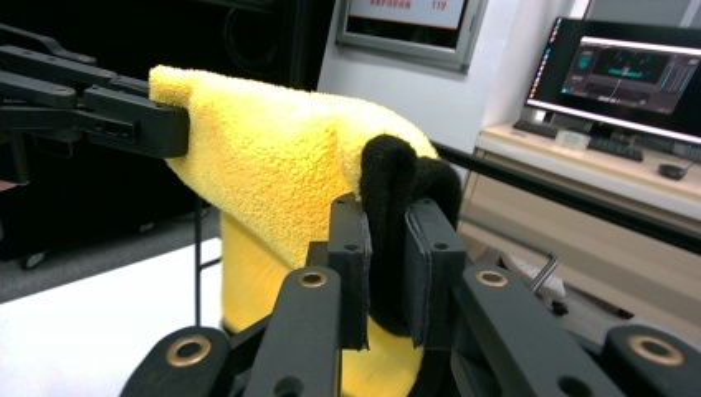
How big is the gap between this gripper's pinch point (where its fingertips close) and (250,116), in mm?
71

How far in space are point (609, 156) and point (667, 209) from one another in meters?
0.288

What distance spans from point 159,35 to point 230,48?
0.253 meters

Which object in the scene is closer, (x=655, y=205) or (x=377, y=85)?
(x=655, y=205)

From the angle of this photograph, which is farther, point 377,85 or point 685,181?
point 377,85

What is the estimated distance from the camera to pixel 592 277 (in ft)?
3.927

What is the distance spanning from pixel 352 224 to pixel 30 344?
18.97 inches

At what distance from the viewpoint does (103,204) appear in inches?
57.86

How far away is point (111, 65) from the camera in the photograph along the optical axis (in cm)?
115.1

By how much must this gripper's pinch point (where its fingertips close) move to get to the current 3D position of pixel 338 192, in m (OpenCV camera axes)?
(-0.013, -0.008, 0.004)

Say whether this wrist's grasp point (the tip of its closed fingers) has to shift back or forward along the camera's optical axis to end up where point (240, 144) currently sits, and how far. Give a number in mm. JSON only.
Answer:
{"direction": "forward", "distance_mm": 33}

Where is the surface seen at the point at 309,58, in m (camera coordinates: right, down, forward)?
(-0.162, -0.567, 1.459)

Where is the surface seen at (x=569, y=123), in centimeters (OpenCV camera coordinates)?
(95.8, -32.7, 155.7)

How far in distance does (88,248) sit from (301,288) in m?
1.857

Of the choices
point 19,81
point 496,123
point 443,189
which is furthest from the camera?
point 496,123

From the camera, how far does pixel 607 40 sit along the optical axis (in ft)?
4.387

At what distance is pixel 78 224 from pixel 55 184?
195mm

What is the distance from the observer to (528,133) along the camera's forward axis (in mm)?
1357

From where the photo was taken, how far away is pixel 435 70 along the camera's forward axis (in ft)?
4.439

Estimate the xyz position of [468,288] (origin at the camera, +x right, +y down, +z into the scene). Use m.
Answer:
(0.021, 0.016, 0.065)

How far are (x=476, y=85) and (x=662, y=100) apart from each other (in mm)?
659

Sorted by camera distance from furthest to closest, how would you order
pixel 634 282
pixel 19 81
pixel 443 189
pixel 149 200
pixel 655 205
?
pixel 149 200, pixel 634 282, pixel 655 205, pixel 19 81, pixel 443 189

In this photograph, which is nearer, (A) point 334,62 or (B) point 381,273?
(B) point 381,273

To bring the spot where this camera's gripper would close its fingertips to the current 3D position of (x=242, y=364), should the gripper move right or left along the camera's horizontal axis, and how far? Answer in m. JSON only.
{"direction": "left", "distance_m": 0.027}

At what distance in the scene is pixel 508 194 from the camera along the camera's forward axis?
1325mm

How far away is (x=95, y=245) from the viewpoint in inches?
61.25

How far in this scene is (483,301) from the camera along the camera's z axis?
60 millimetres
